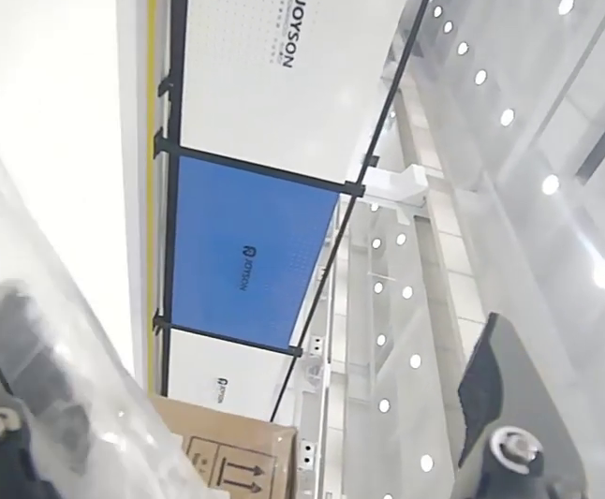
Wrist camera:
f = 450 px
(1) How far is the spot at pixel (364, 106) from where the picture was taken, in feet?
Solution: ~7.5 ft
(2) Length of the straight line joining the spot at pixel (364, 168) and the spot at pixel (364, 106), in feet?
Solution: ~1.1 ft
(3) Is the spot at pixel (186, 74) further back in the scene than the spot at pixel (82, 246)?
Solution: yes
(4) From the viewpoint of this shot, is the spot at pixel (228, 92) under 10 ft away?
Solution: yes
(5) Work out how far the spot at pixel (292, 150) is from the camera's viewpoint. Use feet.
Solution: ~8.0 ft
